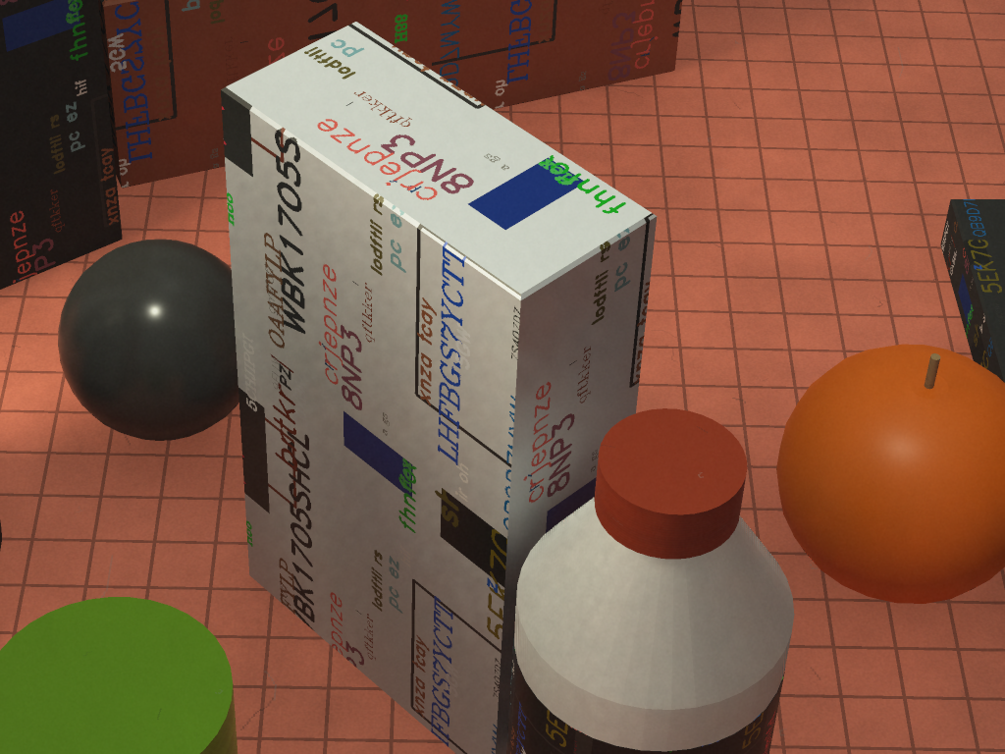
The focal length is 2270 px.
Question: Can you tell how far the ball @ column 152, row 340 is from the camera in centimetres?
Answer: The depth is 61.2cm.

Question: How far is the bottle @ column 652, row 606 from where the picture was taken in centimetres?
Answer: It's roughly 46.0cm from the lens.

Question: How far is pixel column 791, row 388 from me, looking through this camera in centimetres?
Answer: It's 67.7cm away.

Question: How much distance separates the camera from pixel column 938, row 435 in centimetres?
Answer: 57.6cm.

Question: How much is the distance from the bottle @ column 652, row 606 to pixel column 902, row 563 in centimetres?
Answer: They're about 14.1cm apart.

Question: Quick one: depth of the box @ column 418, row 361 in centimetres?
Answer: 49.6cm.

